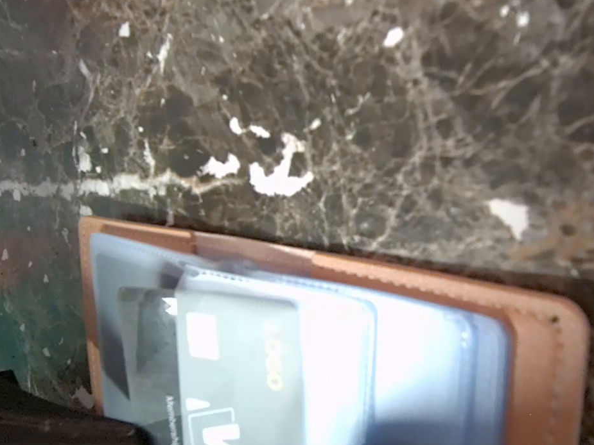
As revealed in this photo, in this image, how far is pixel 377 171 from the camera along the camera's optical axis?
0.303 feet

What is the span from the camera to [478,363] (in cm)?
7.6

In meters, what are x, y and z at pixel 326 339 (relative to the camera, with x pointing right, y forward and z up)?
(0.007, 0.095, -0.024)

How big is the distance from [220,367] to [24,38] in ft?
0.54

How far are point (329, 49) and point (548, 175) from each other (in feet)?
0.18

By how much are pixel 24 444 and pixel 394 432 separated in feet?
0.33

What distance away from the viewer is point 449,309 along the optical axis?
7.9 centimetres

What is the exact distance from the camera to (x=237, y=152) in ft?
0.40

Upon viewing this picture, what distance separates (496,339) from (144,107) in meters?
0.12

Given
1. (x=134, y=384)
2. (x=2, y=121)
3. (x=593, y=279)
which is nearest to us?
(x=593, y=279)

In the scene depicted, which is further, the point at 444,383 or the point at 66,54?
the point at 66,54

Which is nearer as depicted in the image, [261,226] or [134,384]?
[261,226]

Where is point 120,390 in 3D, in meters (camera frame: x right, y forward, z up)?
(-0.057, 0.151, -0.052)

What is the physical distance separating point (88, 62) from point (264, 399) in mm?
129

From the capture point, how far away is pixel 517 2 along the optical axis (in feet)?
0.23

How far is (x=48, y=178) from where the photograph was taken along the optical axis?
7.72 inches

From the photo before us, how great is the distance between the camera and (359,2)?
0.09 metres

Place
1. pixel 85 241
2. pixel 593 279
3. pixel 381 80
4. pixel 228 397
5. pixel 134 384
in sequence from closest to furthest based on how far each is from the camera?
pixel 593 279 < pixel 381 80 < pixel 228 397 < pixel 134 384 < pixel 85 241

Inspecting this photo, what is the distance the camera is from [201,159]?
131 mm

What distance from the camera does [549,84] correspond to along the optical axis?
0.226 ft

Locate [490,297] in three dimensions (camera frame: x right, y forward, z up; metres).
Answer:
(0.036, 0.075, -0.013)

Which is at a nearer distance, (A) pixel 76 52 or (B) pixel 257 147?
(B) pixel 257 147

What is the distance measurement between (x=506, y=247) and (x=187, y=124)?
9.6 centimetres
